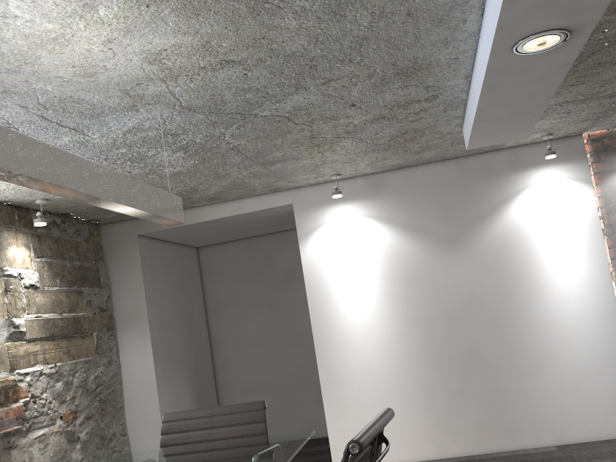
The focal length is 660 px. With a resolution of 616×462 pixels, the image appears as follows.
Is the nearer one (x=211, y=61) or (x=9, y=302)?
(x=211, y=61)

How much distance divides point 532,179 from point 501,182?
0.22m

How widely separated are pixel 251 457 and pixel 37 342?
2.46m

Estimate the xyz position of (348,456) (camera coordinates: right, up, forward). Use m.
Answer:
(0.10, -0.57, 1.63)

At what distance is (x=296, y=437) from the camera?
250 centimetres

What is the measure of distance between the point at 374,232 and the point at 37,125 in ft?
8.84

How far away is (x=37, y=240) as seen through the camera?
439 centimetres

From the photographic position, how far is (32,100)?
2578mm

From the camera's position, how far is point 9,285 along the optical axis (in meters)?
4.00

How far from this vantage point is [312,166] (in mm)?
4432

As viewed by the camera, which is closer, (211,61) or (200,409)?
(211,61)

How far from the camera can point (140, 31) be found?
2.15 metres

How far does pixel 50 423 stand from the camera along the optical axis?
4.14 meters

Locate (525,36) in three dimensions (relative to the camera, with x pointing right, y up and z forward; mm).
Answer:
(767, 685, 2319)

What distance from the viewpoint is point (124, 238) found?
5.29 m

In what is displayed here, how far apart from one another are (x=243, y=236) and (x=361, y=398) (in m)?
2.22

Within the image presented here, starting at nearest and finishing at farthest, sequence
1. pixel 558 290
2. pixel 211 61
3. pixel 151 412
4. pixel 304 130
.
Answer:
pixel 211 61 → pixel 304 130 → pixel 558 290 → pixel 151 412

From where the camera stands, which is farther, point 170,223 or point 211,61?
point 170,223

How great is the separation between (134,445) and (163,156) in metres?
2.62

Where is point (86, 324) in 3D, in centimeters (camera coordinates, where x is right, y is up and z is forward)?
(-162, -68, 477)

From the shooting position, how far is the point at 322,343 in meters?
4.91

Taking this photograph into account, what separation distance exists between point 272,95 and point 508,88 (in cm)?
104

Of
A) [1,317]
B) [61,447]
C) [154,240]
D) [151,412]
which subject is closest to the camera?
[1,317]
